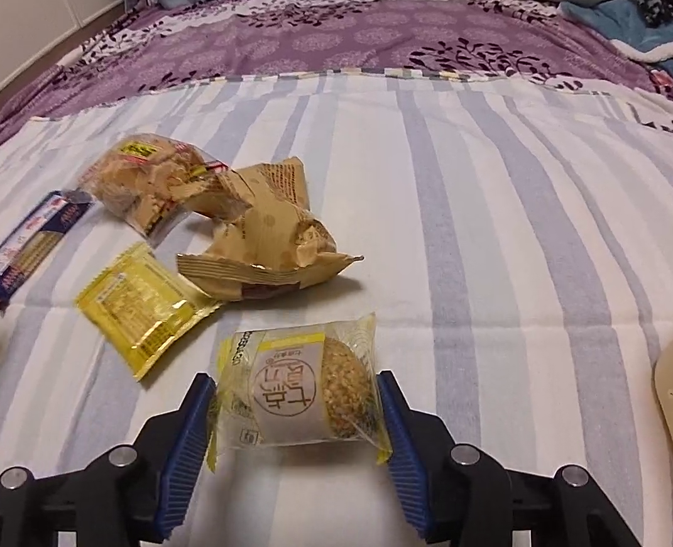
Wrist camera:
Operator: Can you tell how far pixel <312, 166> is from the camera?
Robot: about 257mm
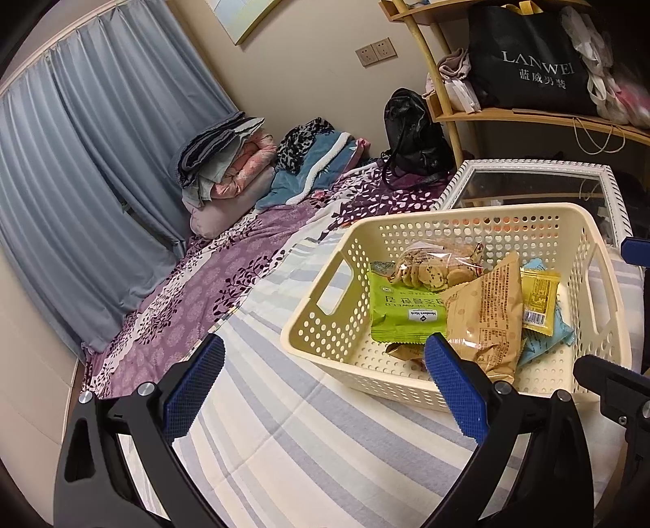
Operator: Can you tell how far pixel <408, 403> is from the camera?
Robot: about 205mm
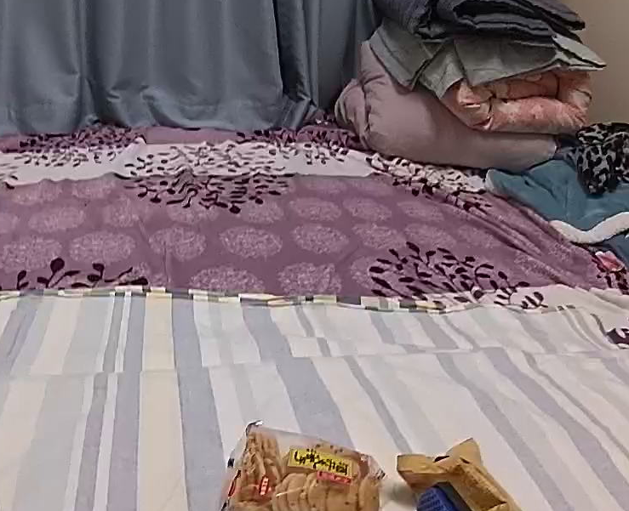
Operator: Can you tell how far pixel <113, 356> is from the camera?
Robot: about 483mm
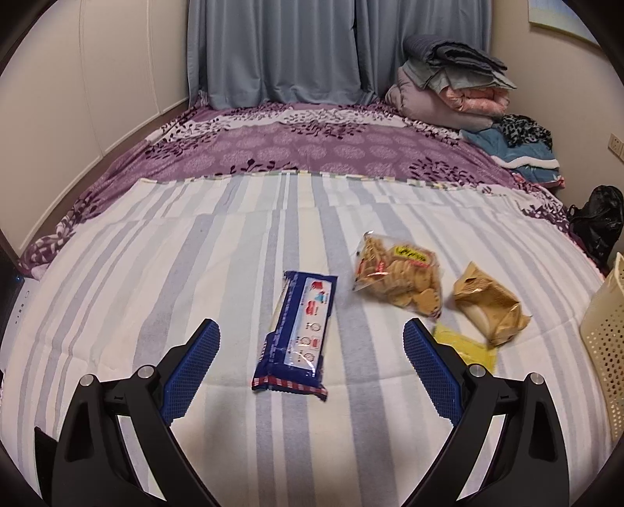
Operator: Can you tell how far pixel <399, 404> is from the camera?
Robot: about 151mm
